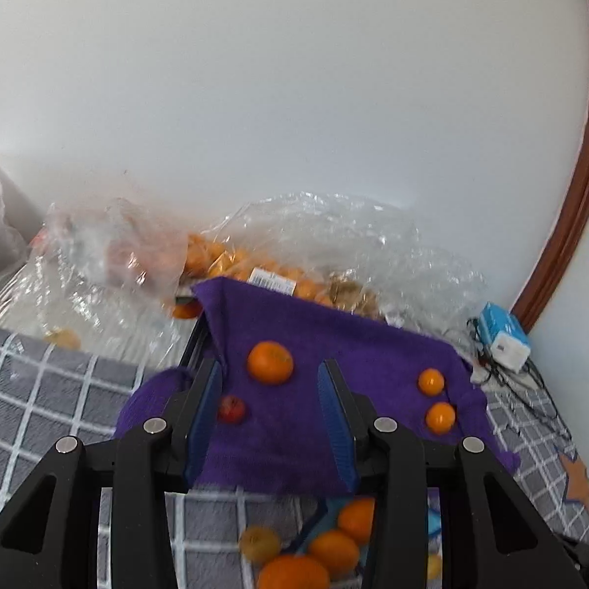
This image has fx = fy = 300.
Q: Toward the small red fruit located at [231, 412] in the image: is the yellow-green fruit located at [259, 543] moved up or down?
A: Up
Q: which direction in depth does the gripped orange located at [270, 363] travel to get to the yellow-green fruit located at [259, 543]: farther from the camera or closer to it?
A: Closer
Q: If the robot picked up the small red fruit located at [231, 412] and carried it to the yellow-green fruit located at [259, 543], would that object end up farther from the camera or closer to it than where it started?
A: Closer
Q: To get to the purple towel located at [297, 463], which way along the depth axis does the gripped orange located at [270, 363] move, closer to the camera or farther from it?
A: Closer
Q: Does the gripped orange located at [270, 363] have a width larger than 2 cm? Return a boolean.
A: True
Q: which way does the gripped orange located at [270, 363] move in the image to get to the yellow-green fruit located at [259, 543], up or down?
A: Down
